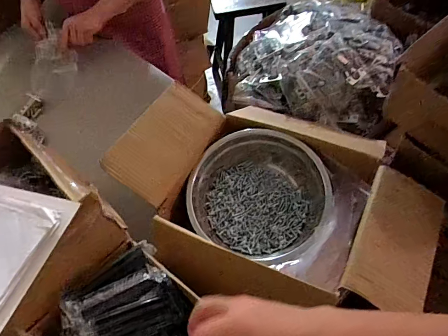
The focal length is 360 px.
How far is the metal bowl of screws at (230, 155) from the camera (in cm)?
67.2
